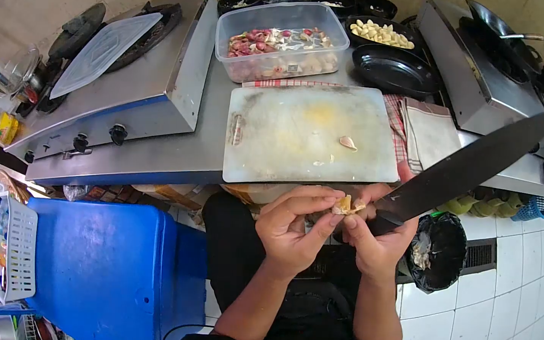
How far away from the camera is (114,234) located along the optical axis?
56.0 centimetres

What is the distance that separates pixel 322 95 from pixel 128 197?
82.1cm

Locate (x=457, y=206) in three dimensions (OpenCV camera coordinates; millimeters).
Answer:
(890, 144, 848)

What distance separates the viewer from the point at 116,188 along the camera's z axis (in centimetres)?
72.9

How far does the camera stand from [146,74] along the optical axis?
15.95 inches

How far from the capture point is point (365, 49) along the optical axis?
1.659 ft

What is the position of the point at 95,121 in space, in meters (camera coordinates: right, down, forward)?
(-0.418, -0.131, 0.432)

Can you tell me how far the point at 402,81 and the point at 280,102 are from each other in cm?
31.9

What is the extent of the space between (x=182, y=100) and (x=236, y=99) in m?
0.132

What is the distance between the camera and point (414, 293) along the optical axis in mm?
885

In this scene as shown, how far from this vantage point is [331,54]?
1.635ft

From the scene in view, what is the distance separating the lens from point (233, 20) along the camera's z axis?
0.576 m

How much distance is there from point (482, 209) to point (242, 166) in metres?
1.210

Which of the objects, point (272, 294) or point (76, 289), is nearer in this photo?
point (272, 294)

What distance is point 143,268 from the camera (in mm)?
523

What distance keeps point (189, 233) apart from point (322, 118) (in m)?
0.593

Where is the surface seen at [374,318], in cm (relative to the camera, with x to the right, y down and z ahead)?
(15.5, 21.4, 26.9)

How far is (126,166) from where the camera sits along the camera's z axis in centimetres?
51.5

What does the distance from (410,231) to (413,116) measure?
0.346m
